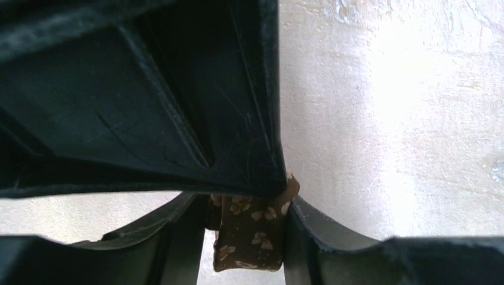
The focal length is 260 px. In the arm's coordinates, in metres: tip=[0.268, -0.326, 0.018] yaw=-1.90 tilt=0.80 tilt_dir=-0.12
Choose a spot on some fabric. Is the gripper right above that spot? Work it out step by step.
Fabric: pixel (245, 219)
Going straight down, the gripper lands at: (242, 185)
Error right in the picture ≈ 0.012 m
Error up in the picture ≈ -0.003 m
Picture right, in the arm's axes = (cos(yaw), sin(yaw)) = (cos(-1.90), sin(-1.90)) = (-0.323, -0.946)
Picture up, in the arm's axes = (-sin(yaw), cos(yaw)) = (0.946, -0.323)
Move = error right · picture right + error up · picture up = 0.012 · (-0.323, -0.946) + (-0.003) · (0.946, -0.323) = (-0.007, -0.010) m
Goal = tip + move = (0.268, -0.326) + (-0.007, -0.010) = (0.261, -0.336) m
Length of the move = √((-0.007)² + (-0.010)²) = 0.012 m
Lined up (within 0.02 m)? 0.012 < 0.02, so yes
